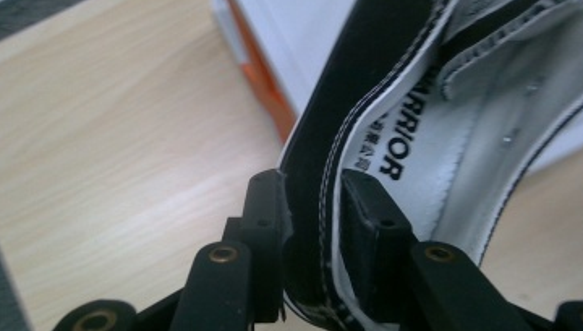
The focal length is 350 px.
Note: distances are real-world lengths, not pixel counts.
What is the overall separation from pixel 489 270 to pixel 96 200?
367 millimetres

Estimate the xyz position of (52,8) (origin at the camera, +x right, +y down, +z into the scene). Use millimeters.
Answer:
(-689, -451, 985)

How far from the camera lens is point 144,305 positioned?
0.304 meters

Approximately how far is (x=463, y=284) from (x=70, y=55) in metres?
0.390

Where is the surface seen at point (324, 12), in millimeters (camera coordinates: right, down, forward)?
(16, -73, 171)

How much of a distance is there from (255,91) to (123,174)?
0.477 ft

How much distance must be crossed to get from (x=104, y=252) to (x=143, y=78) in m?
0.168

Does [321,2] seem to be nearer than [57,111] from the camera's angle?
Yes

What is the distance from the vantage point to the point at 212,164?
32.8 cm

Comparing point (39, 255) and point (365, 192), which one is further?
point (39, 255)

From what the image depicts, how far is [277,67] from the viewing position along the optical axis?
0.541 ft

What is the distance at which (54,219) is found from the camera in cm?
30.9

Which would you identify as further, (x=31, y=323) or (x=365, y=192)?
(x=31, y=323)

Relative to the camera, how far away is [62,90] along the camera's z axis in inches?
12.94

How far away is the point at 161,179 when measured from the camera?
32.2 cm

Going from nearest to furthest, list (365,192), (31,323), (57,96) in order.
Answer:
(365,192) < (31,323) < (57,96)

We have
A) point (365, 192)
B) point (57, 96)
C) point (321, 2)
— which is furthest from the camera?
point (57, 96)

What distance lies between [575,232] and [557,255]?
2.8 cm

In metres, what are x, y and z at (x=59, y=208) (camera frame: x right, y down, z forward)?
(-0.214, 0.040, 0.311)

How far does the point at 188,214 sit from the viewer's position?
0.319 m

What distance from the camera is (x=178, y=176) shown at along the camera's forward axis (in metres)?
0.324

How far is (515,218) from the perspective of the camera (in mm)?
332
